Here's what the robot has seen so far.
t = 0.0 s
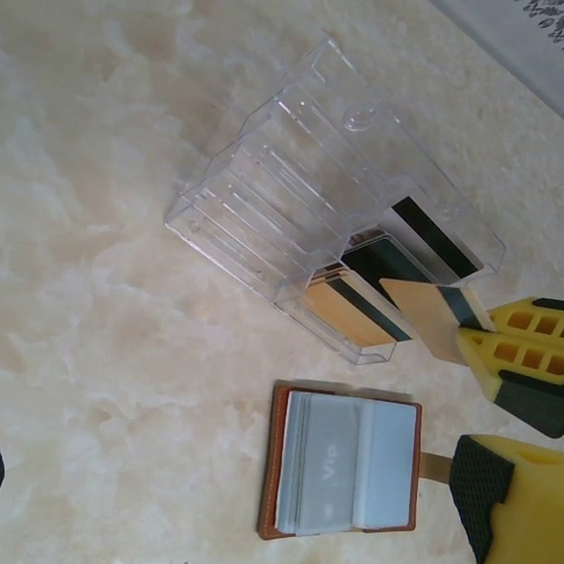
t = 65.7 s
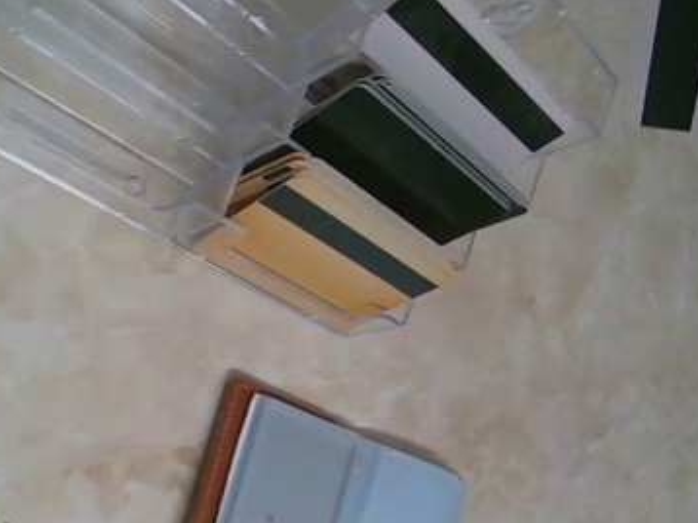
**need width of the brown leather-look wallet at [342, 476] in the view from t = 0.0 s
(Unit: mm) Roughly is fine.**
Around 100 mm across.

